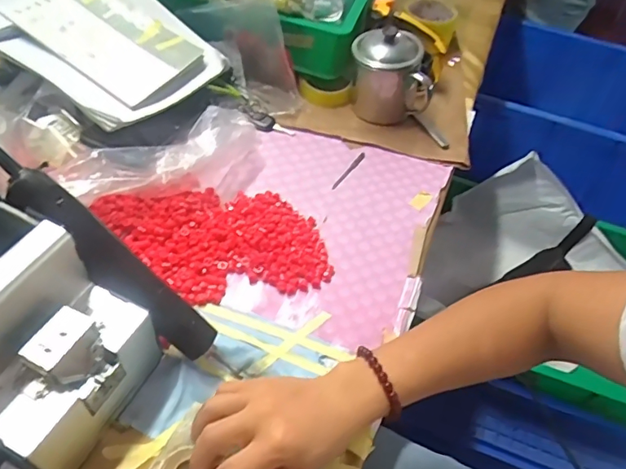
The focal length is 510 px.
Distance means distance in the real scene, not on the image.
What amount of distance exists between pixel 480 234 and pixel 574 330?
2.229ft

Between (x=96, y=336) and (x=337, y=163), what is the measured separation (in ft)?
1.307

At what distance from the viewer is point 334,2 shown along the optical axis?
3.537ft

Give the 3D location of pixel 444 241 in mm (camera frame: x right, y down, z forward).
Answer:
(273, 14, 1052)

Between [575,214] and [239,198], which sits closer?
[239,198]

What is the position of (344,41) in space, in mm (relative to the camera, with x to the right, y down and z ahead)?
(46, -282, 740)

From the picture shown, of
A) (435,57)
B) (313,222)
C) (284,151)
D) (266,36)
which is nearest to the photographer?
(313,222)

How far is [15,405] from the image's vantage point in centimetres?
34.3

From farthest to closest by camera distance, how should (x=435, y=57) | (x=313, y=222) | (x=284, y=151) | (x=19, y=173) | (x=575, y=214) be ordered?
(x=575, y=214)
(x=435, y=57)
(x=284, y=151)
(x=313, y=222)
(x=19, y=173)

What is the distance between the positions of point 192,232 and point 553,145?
0.928 m

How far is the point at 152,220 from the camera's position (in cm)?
54.9

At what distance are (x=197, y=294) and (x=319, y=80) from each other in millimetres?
437

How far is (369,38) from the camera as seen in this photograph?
2.421 feet

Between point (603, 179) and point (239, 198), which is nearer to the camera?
point (239, 198)

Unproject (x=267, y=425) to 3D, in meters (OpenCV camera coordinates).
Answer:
(-0.031, 0.129, 0.342)

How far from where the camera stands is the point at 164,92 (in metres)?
0.689

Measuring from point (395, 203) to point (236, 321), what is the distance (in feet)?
0.839

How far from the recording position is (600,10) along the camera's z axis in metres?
1.440

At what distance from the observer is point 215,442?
0.349 m

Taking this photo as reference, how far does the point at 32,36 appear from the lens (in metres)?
0.641

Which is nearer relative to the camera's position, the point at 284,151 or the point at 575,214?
the point at 284,151

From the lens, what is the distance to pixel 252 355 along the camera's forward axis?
1.523 ft

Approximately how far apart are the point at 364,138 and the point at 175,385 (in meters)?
0.435
